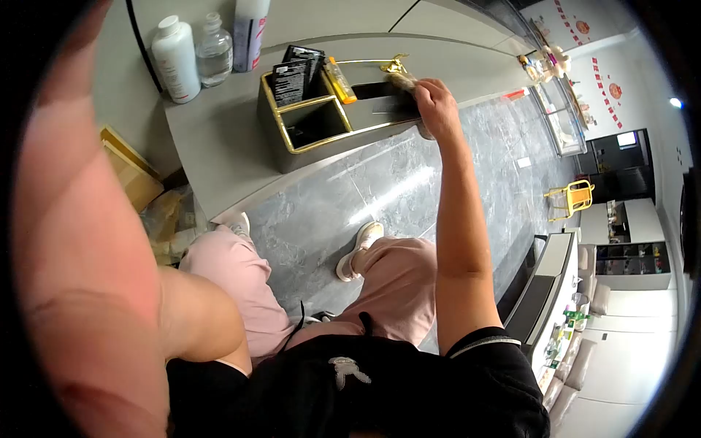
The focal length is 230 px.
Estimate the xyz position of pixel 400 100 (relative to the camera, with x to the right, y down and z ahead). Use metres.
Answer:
(0.084, -0.238, 0.381)

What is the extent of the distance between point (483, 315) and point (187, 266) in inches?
15.29

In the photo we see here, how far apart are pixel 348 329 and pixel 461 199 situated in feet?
1.047

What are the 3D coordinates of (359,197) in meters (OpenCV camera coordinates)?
(0.007, -0.106, 0.910)

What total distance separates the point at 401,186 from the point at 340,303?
57.1 centimetres

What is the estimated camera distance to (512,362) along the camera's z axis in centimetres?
17.9

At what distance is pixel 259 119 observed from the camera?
35.2cm

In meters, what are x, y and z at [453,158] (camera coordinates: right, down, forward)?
(0.141, -0.096, 0.300)

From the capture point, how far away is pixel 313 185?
82.0 cm

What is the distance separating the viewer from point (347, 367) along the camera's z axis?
235 millimetres

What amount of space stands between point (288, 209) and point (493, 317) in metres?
0.703

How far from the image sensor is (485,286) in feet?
0.899

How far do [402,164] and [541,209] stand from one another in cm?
229.9

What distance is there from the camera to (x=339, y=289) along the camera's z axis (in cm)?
83.1

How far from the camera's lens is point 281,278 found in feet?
2.414

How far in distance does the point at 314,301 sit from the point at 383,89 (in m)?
0.698

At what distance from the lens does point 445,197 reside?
0.332m

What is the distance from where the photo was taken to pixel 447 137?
0.966 ft
